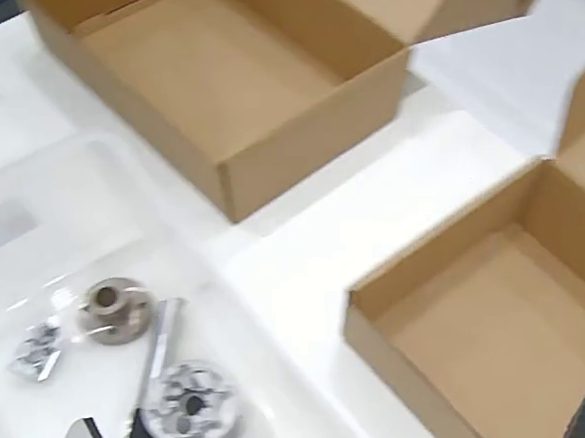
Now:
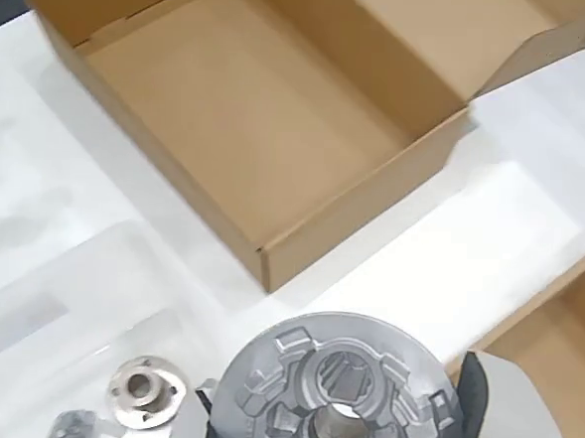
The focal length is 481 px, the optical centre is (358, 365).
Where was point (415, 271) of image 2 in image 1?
[374, 201]
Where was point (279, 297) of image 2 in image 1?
[244, 227]
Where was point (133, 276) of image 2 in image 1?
[106, 214]
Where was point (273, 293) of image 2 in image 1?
[239, 224]
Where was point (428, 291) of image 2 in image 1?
[387, 217]
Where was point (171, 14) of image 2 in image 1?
[146, 10]
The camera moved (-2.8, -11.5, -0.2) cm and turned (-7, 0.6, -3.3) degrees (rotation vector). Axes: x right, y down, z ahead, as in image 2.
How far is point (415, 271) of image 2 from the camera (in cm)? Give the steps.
Match in image 1: (374, 201)
Lens distortion: small
Without the rotation = (374, 201) rotated by (7, -0.6, 3.3) degrees = (381, 133)
Shift in y = 133 − 271 = -138 px
Pixels from centre = 133 − 365 = -232 px
Depth = (focal length × move down − pixels from centre × move ahead) ÷ shift = (481 × (-11.5) − (-232) × (-0.2)) ÷ (-138) = (-5531.5 − 46.4) ÷ (-138) = -5577.9 ÷ (-138) = 40.4 cm
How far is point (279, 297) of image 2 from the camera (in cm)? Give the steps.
Match in image 1: (244, 227)
Lens distortion: small
Without the rotation = (244, 227) rotated by (7, -0.6, 3.3) degrees = (244, 153)
Shift in y = 153 − 297 = -144 px
Pixels from centre = 153 − 365 = -212 px
Depth = (focal length × move down − pixels from centre × move ahead) ÷ shift = (481 × (-11.5) − (-212) × (-0.2)) ÷ (-144) = (-5531.5 − 42.4) ÷ (-144) = -5573.9 ÷ (-144) = 38.7 cm
